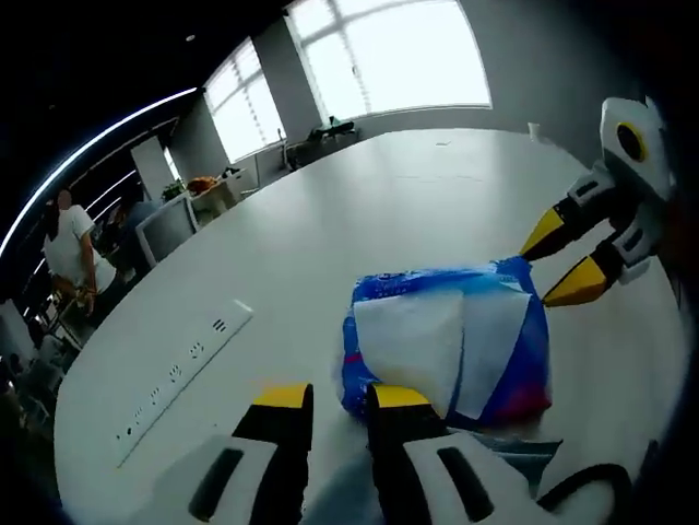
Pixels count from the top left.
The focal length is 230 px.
If I drew a straight line from the spot at pixel (461, 123) to the spot at pixel (162, 328), how long would it be (cm)? Reply in plain English.
Answer:
About 229.1 centimeters, straight-line.
If I drew a straight line from the spot at pixel (376, 383) to the spot at pixel (401, 394), how long would it be (cm)? Reply in plain English.
Answer:
About 1.9 centimeters, straight-line.
If I drew a straight line from the spot at pixel (240, 233) to the spot at pixel (281, 225), how long would it be (cm)? Reply in plain English.
Answer:
About 12.4 centimeters, straight-line.
Tell me the distance between the camera and the spot at pixel (461, 123). Use cm. Reply in plain English.
Answer:
About 149.7 centimeters.
What is the depth value of the spot at pixel (376, 383) (cm)? Reply in plain English.
Answer:
Depth: 10.8 centimeters.
What distance separates the spot at pixel (240, 233) from the camera (cm)? Reply in plain English.
Answer:
The camera is 49.4 centimeters from the spot at pixel (240, 233).
